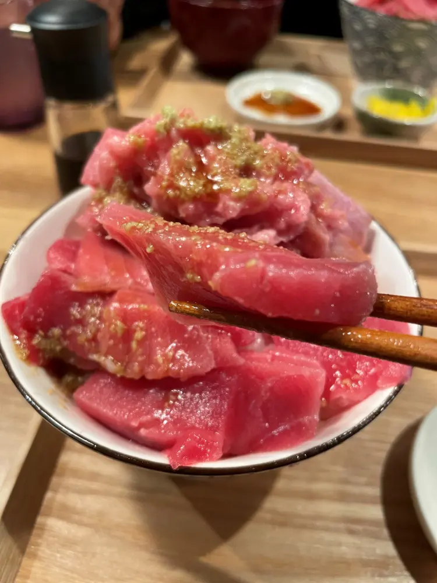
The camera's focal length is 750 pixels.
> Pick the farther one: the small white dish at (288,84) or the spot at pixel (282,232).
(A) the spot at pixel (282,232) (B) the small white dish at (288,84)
(B)
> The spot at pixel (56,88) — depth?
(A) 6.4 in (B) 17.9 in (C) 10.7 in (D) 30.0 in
(B)
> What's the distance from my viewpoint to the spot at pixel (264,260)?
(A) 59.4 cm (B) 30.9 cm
(B)
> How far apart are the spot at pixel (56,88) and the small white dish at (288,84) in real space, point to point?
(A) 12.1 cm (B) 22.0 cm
(B)
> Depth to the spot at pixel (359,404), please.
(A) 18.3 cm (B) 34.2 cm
(B)
